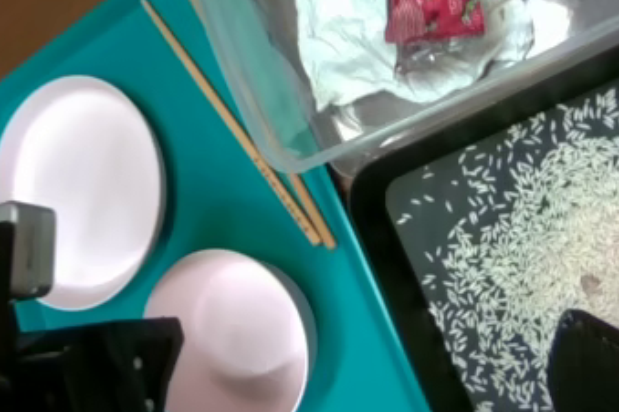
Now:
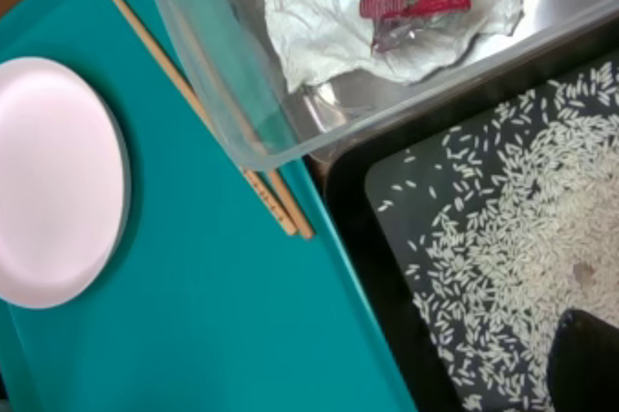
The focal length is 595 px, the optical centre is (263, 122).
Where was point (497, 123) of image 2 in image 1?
[510, 143]
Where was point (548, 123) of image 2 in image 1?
[557, 143]
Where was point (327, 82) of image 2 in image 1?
[353, 103]
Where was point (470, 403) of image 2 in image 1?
[482, 410]
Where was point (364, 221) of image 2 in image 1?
[384, 234]
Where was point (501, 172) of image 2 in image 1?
[513, 188]
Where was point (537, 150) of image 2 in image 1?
[547, 168]
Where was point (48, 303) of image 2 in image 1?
[79, 306]
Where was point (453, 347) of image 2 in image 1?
[466, 354]
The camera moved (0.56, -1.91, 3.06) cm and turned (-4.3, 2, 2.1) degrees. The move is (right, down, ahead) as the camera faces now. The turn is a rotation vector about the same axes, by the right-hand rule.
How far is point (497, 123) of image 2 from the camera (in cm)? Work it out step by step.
In image 1: (510, 143)
Lens distortion: small
Corrected for the turn = (510, 143) rotated by (4.3, -2, -2.1) degrees = (486, 90)
Shift in y = 90 - 123 = -33 px
Pixels from centre = 90 - 122 = -32 px
Depth = (focal length * move down - pixels from centre * move ahead) / shift = (595 * (-1.91) - (-32) * 3.06) / (-33) = (-1136.45 - (-97.92)) / (-33) = -1038.53 / (-33) = 31.5 cm
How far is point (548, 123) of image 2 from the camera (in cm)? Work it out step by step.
In image 1: (557, 143)
Lens distortion: small
Corrected for the turn = (557, 143) rotated by (4.3, -2, -2.1) degrees = (532, 88)
Shift in y = 88 - 123 = -35 px
Pixels from centre = 88 - 122 = -34 px
Depth = (focal length * move down - pixels from centre * move ahead) / shift = (595 * (-1.91) - (-34) * 3.06) / (-35) = (-1136.45 - (-104.04)) / (-35) = -1032.41 / (-35) = 29.5 cm
